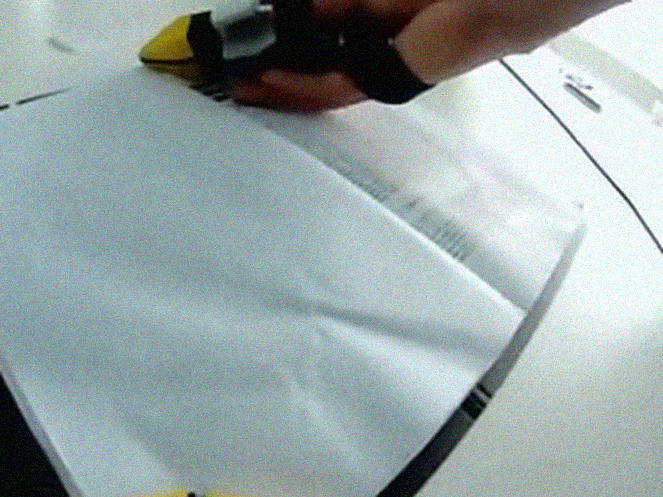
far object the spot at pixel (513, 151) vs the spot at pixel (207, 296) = spot at pixel (513, 151)
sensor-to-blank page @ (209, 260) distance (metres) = 0.185
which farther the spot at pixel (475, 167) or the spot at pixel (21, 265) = spot at pixel (475, 167)
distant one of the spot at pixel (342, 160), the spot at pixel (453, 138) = spot at pixel (453, 138)
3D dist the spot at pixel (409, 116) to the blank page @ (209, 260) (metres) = 0.246
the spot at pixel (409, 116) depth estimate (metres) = 0.371
